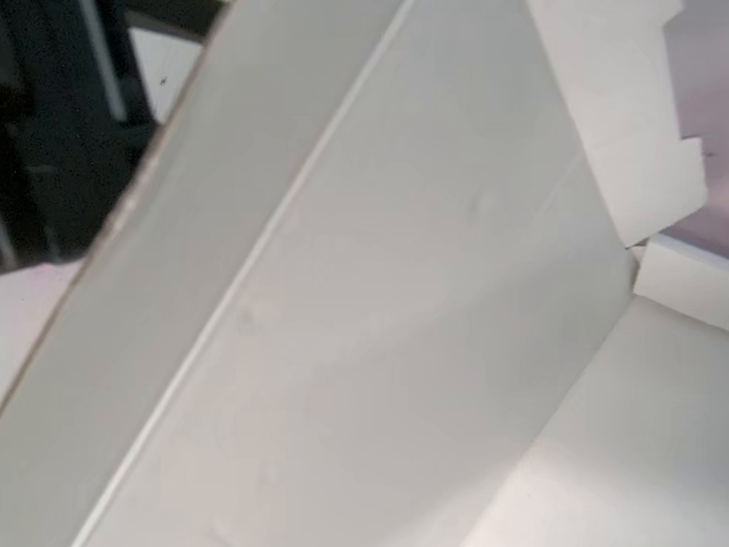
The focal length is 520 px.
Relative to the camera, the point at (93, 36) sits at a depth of 88 millimeters.
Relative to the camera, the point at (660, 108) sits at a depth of 141 millimeters.
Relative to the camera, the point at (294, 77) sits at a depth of 83 millimeters.
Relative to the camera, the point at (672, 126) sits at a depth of 150 millimeters.
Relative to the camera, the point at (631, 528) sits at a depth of 181 millimeters.
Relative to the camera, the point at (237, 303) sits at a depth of 90 millimeters.
